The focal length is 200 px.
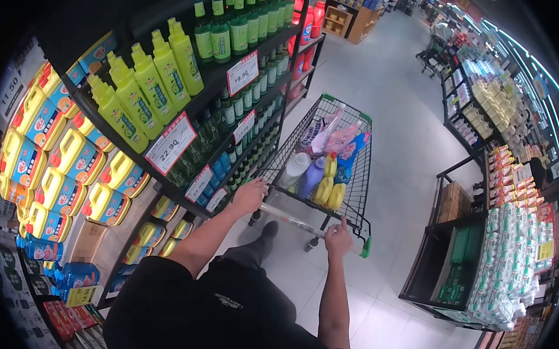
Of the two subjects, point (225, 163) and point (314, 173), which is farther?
point (314, 173)

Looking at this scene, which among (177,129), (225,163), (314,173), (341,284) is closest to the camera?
(177,129)

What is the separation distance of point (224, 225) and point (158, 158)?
0.829 feet

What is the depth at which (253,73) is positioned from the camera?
1.896ft

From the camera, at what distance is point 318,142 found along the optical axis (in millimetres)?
929

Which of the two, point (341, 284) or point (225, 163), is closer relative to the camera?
point (341, 284)

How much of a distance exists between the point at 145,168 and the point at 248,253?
53.9 cm

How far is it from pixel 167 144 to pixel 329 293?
599 millimetres

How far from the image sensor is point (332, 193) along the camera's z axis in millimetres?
1022

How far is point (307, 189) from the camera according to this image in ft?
3.455

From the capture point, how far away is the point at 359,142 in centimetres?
106.5

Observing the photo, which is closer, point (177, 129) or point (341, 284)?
point (177, 129)

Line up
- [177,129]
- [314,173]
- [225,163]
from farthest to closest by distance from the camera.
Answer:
[314,173] → [225,163] → [177,129]

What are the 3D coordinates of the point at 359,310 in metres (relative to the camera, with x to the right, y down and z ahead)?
(0.737, 1.236, 1.357)

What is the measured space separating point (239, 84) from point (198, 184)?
38.2 cm

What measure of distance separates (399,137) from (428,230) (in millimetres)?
1081

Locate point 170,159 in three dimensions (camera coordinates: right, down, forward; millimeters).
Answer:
(-282, -41, 452)

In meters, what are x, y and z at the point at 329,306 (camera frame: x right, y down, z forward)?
(0.138, 0.364, 0.440)

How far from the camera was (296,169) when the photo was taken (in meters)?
0.952

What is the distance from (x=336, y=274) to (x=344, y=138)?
29.05 inches

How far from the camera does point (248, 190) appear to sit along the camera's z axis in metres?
0.613

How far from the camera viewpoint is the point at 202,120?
547 mm

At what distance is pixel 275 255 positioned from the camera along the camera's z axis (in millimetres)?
1363
